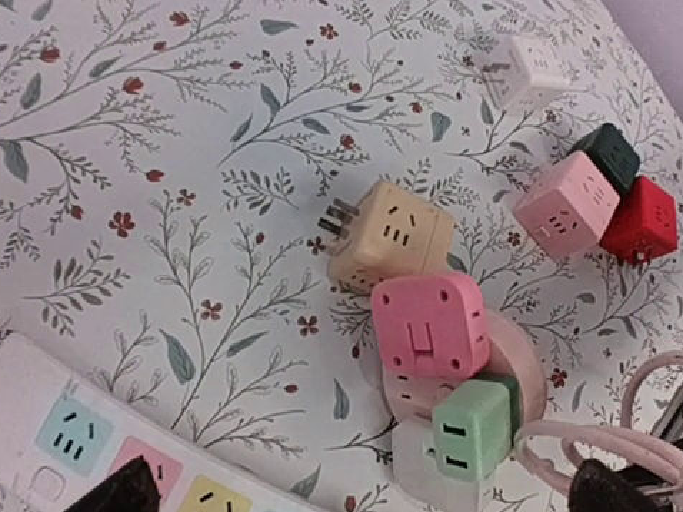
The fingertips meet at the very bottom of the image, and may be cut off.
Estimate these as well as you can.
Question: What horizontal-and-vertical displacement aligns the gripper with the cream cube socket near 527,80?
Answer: 14.2 centimetres right, then 5.2 centimetres up

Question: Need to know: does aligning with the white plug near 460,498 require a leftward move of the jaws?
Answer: Nope

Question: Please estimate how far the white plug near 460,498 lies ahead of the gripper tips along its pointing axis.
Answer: 10.3 centimetres

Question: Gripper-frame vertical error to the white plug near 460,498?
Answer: 14.8 centimetres down

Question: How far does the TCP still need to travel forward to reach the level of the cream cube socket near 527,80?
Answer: 35.5 centimetres

